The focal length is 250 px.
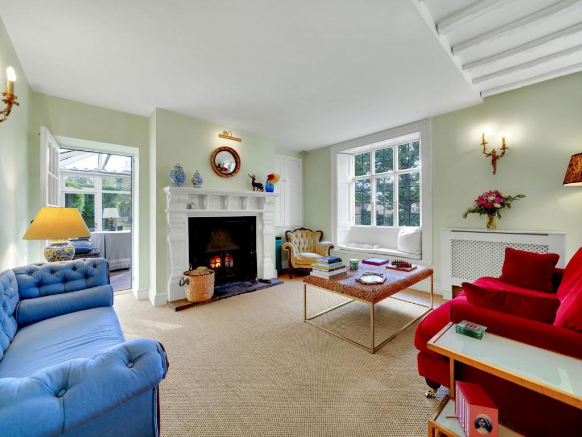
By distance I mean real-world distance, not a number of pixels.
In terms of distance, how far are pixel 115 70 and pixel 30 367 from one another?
255 cm

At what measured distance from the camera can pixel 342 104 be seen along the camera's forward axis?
10.7 feet

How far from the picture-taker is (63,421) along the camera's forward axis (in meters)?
0.67

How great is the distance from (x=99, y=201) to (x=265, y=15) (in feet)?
19.1

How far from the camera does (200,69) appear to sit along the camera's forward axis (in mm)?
2471

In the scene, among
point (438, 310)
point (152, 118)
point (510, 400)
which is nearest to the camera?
point (510, 400)

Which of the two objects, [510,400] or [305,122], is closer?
[510,400]

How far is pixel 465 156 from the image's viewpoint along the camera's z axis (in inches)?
135

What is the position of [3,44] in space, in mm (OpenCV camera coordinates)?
(-2146, -1298, 1891)

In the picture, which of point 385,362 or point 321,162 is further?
point 321,162

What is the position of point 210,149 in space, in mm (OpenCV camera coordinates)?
(-1205, -1035, 3801)

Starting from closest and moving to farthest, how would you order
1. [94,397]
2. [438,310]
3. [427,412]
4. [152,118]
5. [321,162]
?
1. [94,397]
2. [427,412]
3. [438,310]
4. [152,118]
5. [321,162]

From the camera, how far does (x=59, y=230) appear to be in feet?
6.90

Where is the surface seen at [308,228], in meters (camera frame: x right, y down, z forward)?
(0.39, 0.22, 5.56)

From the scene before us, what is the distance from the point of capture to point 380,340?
2309mm

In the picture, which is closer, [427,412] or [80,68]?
[427,412]

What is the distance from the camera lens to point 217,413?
1507 millimetres

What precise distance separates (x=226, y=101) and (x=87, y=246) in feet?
12.7

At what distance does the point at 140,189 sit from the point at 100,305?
1943mm

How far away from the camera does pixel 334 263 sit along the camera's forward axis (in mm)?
2656

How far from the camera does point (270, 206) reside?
173 inches

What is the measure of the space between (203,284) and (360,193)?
3.34m

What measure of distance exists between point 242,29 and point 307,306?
2.87 metres
